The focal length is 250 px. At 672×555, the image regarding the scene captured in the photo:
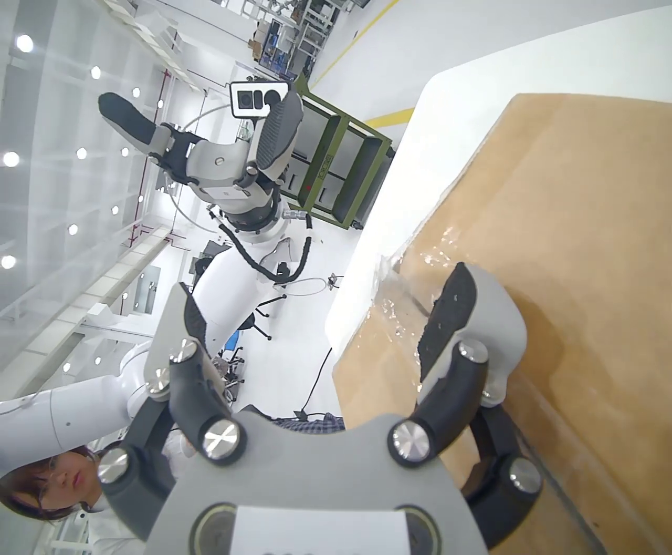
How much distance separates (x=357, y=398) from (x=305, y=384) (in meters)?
2.005

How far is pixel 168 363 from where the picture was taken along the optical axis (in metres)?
0.082

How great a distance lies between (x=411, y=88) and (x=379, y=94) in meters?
0.520

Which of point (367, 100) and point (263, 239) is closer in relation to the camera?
point (263, 239)

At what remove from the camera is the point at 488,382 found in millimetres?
75

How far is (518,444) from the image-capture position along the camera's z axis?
2.56 inches

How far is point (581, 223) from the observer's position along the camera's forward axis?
0.082m

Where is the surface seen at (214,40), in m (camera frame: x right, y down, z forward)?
(-2.084, -4.289, 4.462)

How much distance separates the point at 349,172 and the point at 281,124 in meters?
1.777

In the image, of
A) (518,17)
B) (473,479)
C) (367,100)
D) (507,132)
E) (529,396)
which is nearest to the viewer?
(473,479)

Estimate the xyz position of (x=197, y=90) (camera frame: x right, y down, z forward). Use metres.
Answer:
(-2.801, -3.893, 5.315)

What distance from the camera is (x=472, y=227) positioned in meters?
0.127

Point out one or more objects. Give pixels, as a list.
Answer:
- green cart (337, 167)

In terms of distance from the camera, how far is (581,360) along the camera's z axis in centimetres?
7.5

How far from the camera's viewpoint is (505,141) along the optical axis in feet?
0.381

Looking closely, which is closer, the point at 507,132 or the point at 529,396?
the point at 529,396

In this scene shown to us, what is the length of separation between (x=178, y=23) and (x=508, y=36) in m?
5.884

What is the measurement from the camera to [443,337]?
0.275 ft
